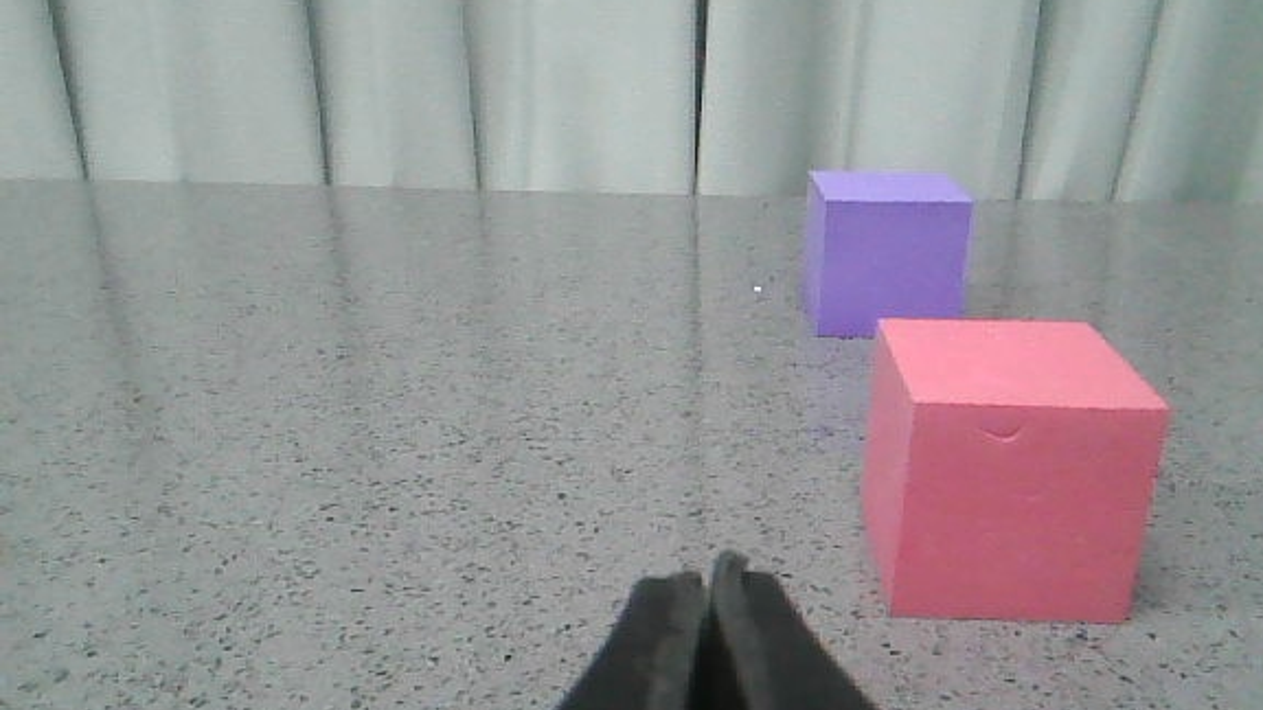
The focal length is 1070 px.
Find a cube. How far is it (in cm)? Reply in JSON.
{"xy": [1016, 432], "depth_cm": 25.1}
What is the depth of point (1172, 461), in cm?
35.6
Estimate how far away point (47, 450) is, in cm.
35.0
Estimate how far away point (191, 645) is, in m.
0.257
